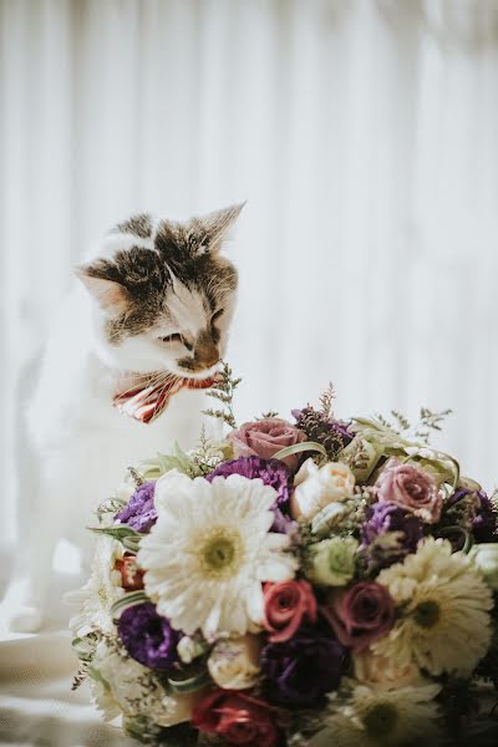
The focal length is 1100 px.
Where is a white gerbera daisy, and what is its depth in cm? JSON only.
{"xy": [213, 553], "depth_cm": 61.3}
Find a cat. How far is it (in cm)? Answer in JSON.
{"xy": [108, 357], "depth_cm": 76.3}
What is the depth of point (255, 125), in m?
0.994
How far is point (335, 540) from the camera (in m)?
0.608
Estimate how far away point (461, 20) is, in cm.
101.5
